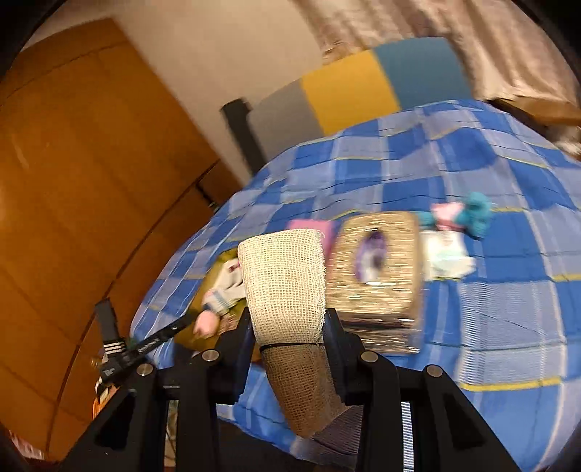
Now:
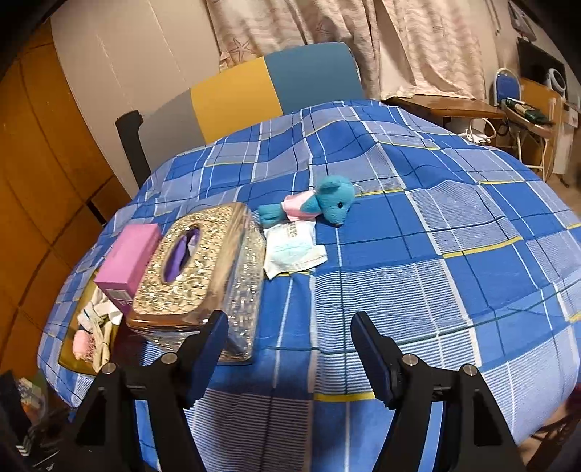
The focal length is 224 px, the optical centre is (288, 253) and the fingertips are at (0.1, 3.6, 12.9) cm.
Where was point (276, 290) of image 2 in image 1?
[433, 292]
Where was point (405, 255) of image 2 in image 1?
[526, 273]
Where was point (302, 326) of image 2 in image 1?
[453, 325]
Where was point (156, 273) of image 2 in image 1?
[347, 272]
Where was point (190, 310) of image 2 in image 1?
[394, 310]
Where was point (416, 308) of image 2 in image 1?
[531, 321]
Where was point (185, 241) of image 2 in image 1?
[365, 243]
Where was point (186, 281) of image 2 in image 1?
[385, 285]
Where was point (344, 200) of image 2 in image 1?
[485, 218]
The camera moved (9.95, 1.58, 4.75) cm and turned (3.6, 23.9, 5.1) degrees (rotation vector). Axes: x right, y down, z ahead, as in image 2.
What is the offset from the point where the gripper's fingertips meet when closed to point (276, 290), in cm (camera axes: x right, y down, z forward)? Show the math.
Same point in image 1: (433, 292)
Lens distortion: too large to triangulate
Depth: about 28.3 cm
Right of the camera = (x - centre x) * depth / focal length = (276 - 288) * 28.3 / 224 = -1.5 cm
Down from the camera = (y - centre y) * depth / focal length = (290 - 253) * 28.3 / 224 = 4.7 cm
From the fingertips = (right, down, depth) - fingertips = (-1.5, 4.7, 28.3) - (0.1, 3.6, 12.9) = (-1.6, 1.1, 15.4) cm
If I closed now, would that point be between the fingertips? no
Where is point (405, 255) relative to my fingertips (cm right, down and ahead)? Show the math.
Same point in image 1: (526, 273)
Lens distortion: too large to triangulate
Depth: about 26.2 cm
Right of the camera: about 15.1 cm
Down from the camera: about 0.2 cm
From the fingertips = (right, down, depth) - fingertips = (15.1, 0.2, 26.2) - (0.1, 3.6, 12.9) = (15.0, -3.4, 13.3) cm
If I closed now, would that point be between the fingertips? no
